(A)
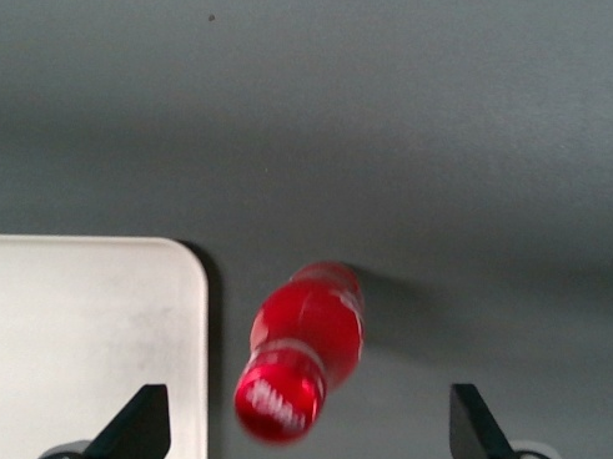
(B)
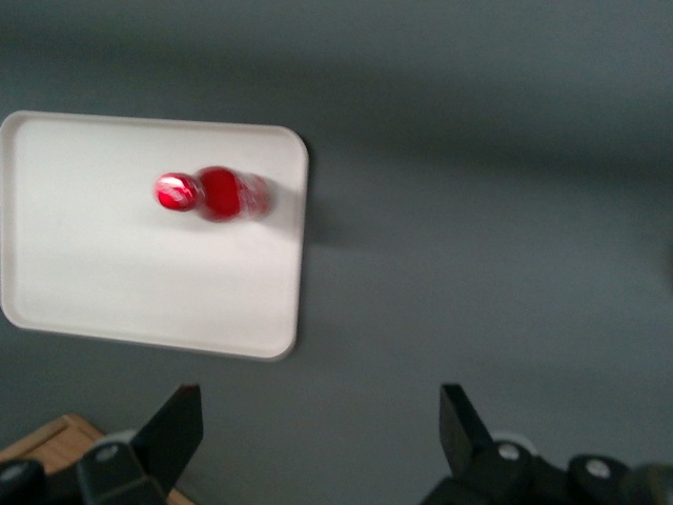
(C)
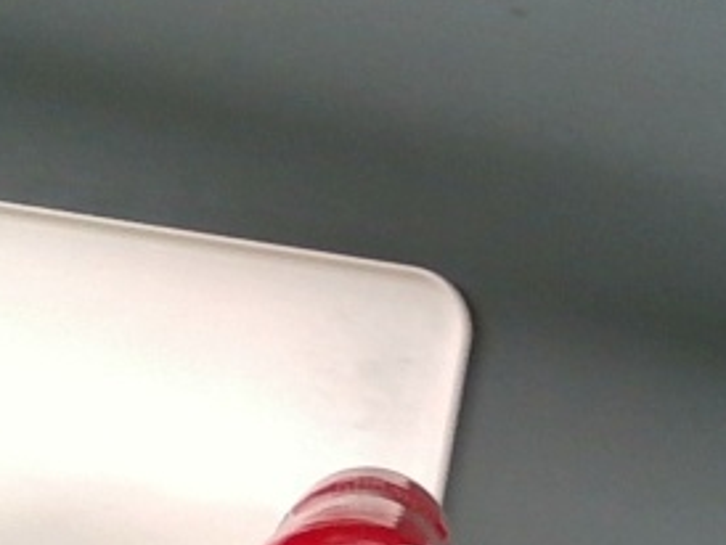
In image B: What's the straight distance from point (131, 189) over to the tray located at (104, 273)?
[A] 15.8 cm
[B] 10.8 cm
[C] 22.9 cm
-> B
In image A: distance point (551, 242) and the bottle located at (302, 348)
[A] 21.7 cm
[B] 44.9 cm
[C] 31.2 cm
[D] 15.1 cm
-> A
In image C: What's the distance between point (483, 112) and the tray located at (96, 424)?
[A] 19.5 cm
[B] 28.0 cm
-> B
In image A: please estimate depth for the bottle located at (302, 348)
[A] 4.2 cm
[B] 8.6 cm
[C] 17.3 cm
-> C
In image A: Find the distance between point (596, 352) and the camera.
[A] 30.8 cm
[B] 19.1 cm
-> A
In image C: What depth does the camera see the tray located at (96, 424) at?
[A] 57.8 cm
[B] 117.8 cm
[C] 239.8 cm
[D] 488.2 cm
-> A
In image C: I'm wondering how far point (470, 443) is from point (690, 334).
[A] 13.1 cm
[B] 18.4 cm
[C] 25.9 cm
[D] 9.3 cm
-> A
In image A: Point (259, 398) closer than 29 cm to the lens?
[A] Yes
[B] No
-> A
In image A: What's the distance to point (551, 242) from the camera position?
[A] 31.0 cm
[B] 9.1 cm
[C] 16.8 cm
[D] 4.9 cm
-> A
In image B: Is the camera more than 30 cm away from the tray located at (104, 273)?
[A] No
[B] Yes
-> B
